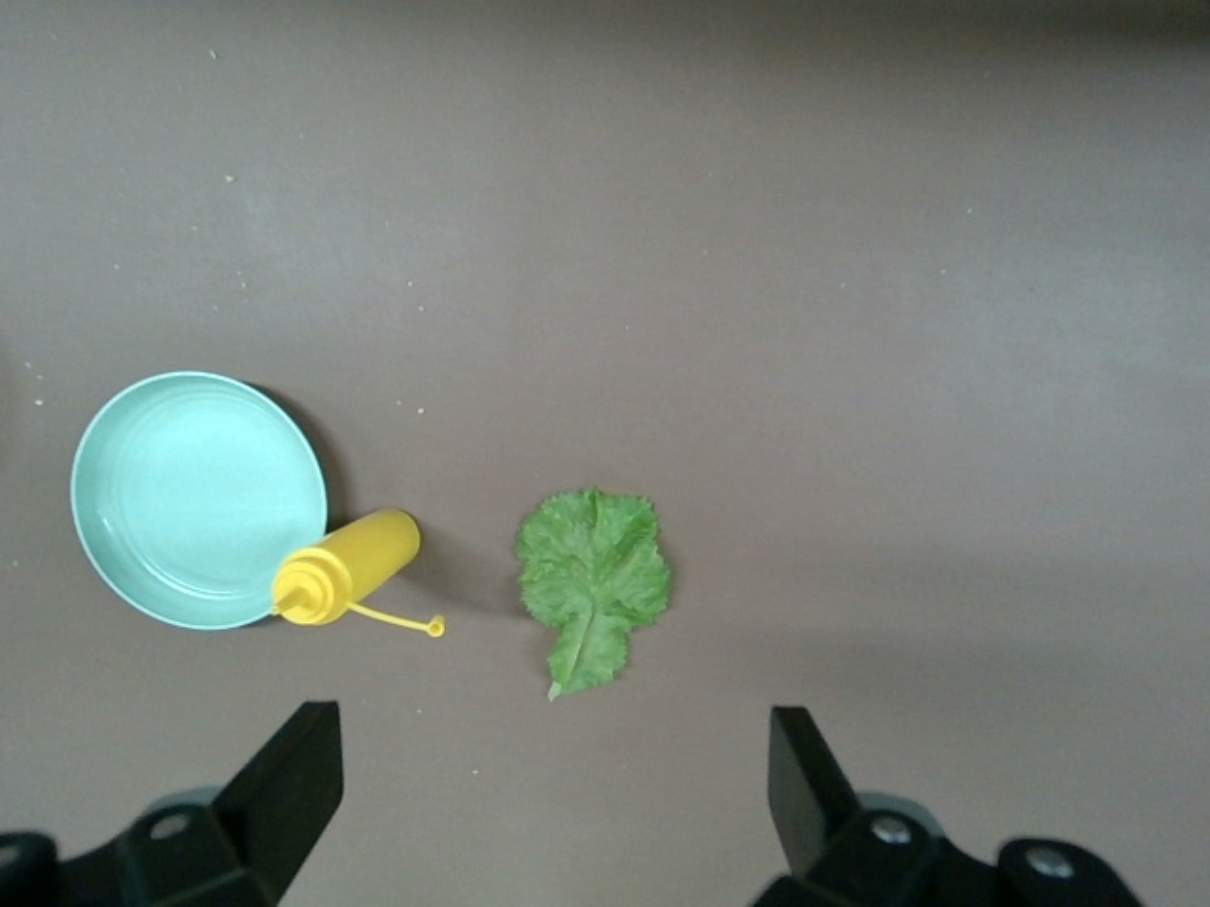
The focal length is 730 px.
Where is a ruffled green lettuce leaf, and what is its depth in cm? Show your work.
Pixel: (592, 577)
Edge pixels: (571, 492), (619, 673)
Size in pixels = √((619 - 571)² + (673 - 492)²) = 187 px
Real size ≈ 14.6 cm
Distance from the camera = focal length · real size / size in pixels = 730 · 14.6 / 187 = 57.0 cm
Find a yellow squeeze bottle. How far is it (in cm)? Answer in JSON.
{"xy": [346, 564], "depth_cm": 44.4}
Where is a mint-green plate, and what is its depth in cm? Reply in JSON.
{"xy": [201, 496], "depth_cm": 57.0}
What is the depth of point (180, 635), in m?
0.591
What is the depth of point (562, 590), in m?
0.553
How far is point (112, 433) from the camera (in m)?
0.557
